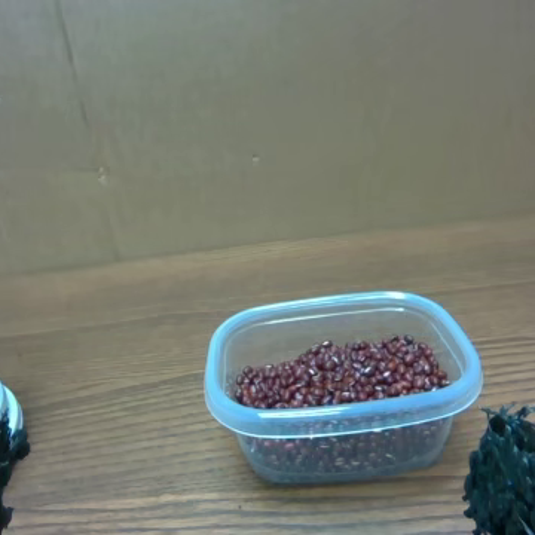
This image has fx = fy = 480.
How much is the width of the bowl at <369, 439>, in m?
0.15 m.
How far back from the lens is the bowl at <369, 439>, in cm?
26 cm.
